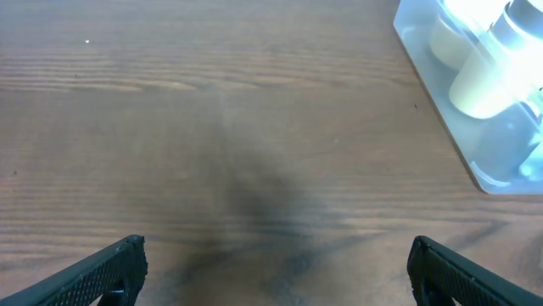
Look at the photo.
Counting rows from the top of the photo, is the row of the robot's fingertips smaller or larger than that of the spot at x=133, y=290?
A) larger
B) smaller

B) smaller

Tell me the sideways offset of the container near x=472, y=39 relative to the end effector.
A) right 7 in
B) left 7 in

A) right 7 in

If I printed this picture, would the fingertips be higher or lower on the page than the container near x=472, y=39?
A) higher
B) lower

B) lower

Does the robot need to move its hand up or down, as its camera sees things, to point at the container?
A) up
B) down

A) up

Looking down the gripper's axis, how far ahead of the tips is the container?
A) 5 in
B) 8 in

B) 8 in

